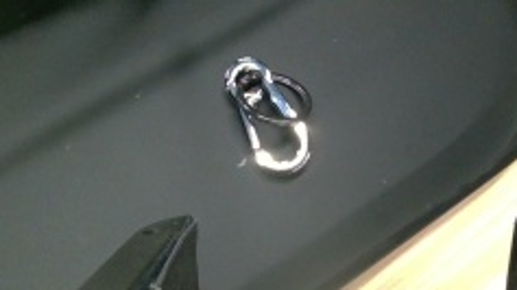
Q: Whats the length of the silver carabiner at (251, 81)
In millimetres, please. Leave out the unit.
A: 49
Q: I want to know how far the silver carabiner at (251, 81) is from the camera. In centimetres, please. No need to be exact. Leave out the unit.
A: 19
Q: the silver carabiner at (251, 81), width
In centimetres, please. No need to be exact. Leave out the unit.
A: 3
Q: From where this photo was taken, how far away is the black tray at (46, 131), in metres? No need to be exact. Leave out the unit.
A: 0.17
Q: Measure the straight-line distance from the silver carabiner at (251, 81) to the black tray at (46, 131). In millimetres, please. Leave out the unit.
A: 80
